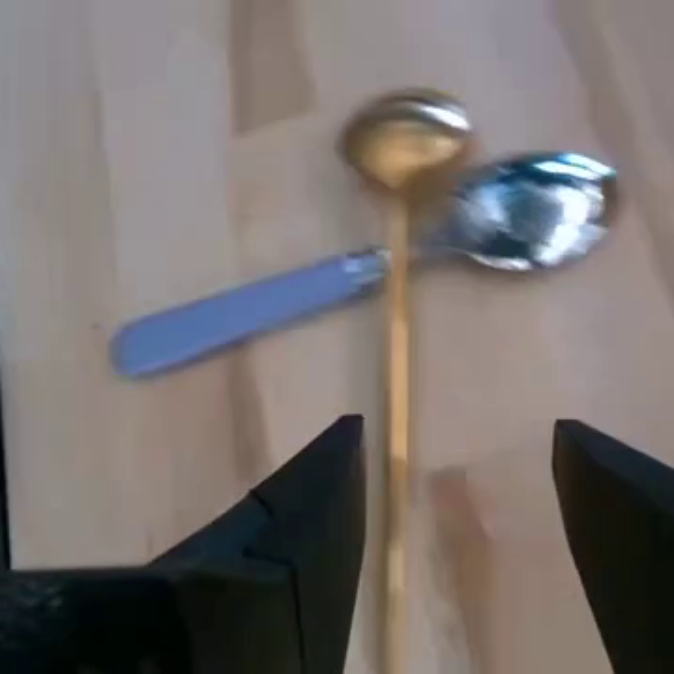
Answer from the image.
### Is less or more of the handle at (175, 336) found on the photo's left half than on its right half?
More

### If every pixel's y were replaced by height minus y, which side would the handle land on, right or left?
Left

